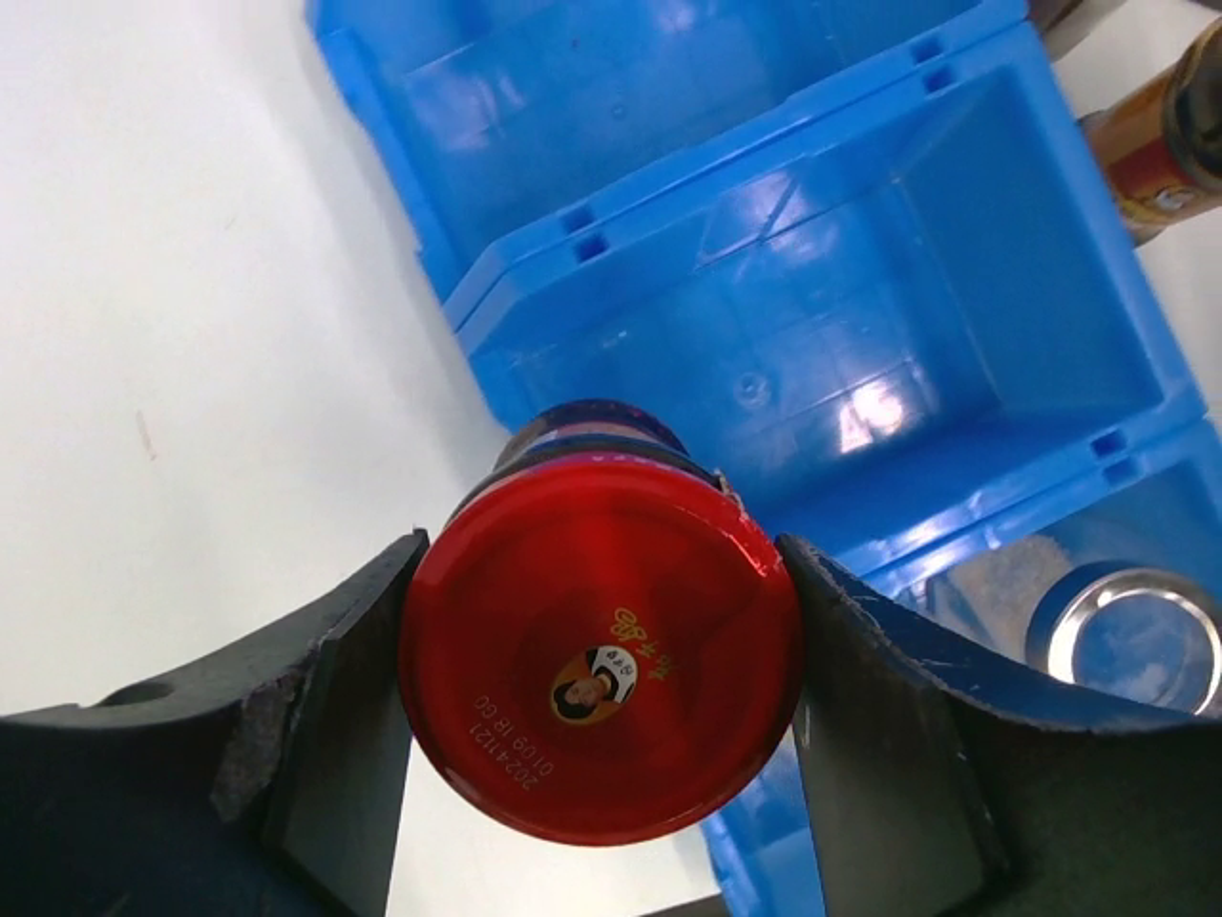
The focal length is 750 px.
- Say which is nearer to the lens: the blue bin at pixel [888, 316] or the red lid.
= red lid
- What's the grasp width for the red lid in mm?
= 63
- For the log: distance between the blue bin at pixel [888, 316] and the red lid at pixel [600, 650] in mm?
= 304
